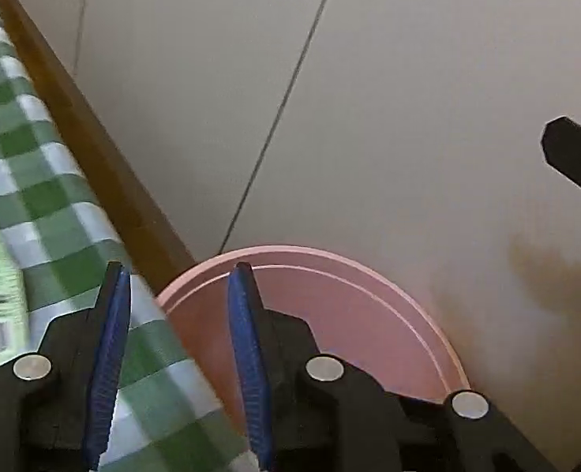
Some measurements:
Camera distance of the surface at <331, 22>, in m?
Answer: approximately 0.350 meters
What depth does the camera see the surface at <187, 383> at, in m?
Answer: approximately 0.230 meters
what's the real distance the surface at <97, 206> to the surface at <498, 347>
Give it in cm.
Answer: approximately 30.0 centimeters
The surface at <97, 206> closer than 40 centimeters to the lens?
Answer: yes
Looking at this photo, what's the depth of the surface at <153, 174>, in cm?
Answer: approximately 63.1 centimeters
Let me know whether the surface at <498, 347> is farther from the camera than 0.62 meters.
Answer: no
